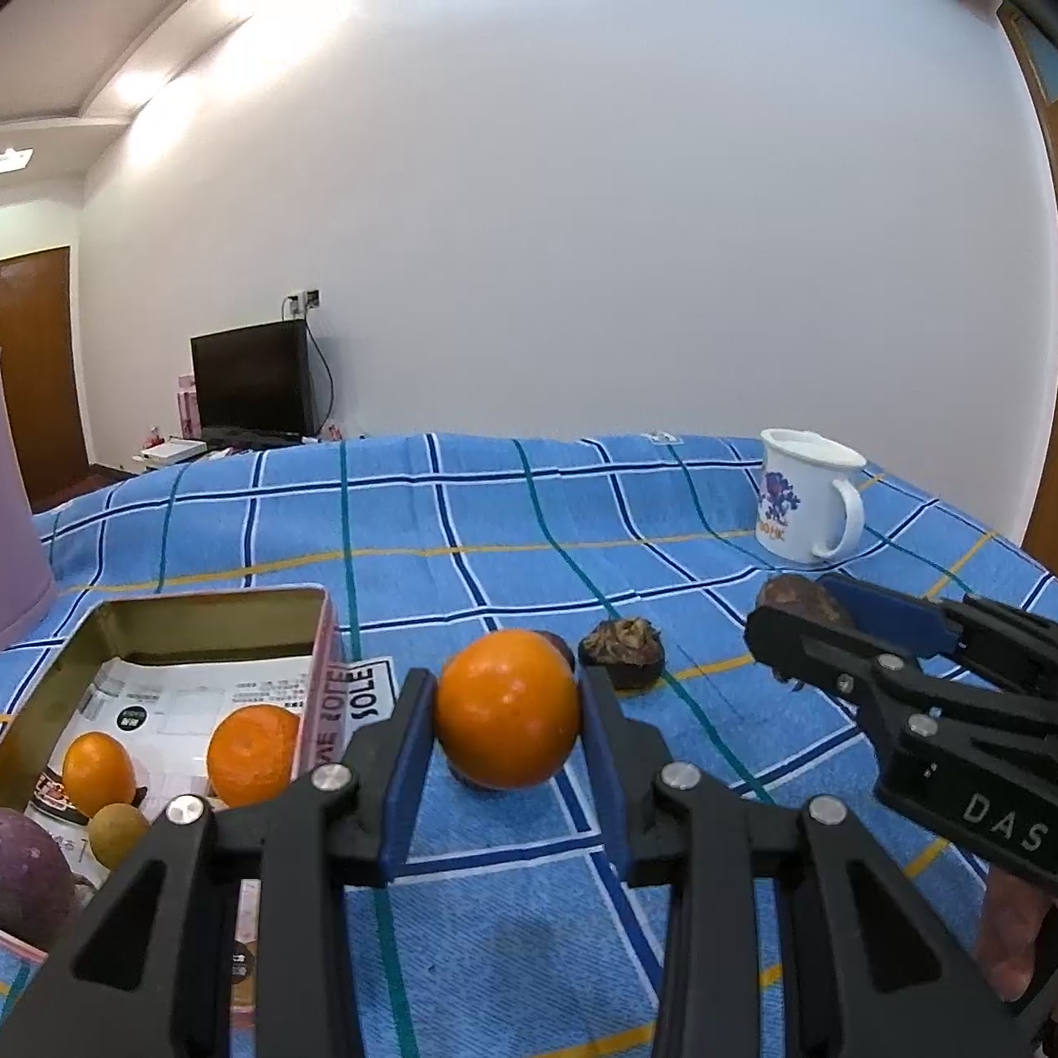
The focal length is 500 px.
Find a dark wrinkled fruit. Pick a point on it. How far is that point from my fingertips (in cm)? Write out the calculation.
Where the fingertips would meet: at (506, 686), depth ≈ 13.1 cm
Dark wrinkled fruit: at (627, 648), depth ≈ 23.9 cm
Ahead = object depth − fingertip depth = 23.9 − 13.1 = 10.8 cm
Right of the fingertips ≈ 5.9 cm
Down from the fingertips ≈ 1.1 cm
Straight-line distance = √(ahead² + right² + down²) = √(10.8² + 5.9² + 1.1²) = 12.4 cm
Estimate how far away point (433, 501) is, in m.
0.398
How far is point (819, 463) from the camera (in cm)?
33.1
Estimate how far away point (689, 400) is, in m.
1.228
